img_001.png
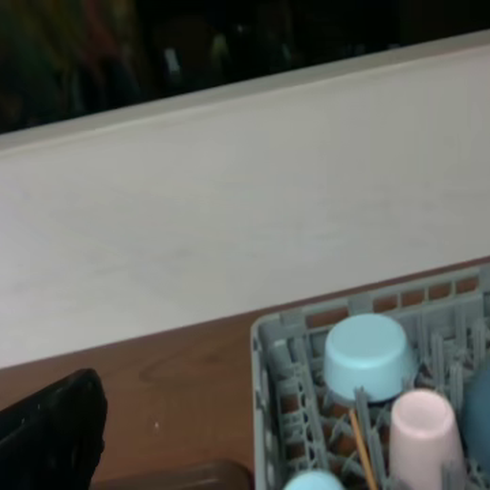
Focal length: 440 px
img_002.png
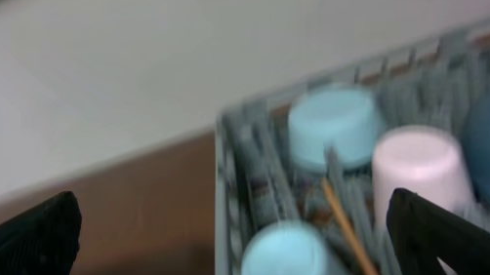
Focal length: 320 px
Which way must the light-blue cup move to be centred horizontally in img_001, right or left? left
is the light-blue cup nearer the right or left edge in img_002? right
